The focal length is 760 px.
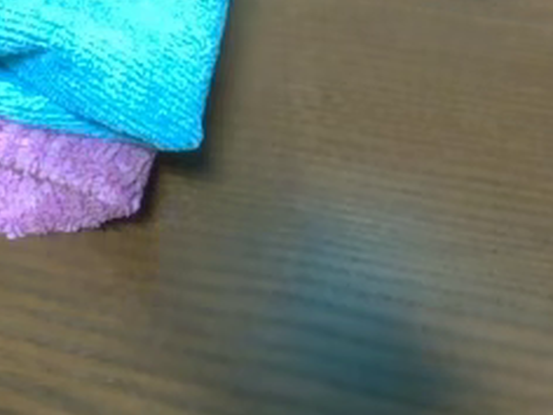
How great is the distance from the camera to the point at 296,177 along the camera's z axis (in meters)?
0.239

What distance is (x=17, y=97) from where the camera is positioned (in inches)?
7.43

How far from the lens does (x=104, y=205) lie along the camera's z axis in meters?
0.208

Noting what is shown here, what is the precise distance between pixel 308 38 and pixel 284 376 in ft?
0.414

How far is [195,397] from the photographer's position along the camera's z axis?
193mm

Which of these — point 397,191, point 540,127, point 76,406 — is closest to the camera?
point 76,406

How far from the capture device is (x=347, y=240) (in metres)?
0.228

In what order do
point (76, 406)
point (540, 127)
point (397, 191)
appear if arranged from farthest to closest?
point (540, 127) > point (397, 191) > point (76, 406)

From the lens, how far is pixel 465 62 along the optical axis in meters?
0.277

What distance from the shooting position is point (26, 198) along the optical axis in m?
0.205

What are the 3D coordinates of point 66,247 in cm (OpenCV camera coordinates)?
(-6.0, 1.1, 21.3)

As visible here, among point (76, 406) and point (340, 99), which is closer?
point (76, 406)

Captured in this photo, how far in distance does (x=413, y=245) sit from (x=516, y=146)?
53 millimetres

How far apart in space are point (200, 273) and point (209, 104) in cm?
6.3

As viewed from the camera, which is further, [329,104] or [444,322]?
[329,104]

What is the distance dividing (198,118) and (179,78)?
0.47 inches

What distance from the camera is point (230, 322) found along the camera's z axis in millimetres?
207

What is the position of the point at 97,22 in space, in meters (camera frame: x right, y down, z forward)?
(-0.044, -0.046, 0.187)

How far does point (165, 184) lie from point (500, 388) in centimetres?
10.8

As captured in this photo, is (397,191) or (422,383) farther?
(397,191)

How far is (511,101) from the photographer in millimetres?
269

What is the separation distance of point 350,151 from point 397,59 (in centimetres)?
4.5

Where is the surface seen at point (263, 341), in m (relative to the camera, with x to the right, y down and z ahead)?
(-0.004, 0.036, 0.205)
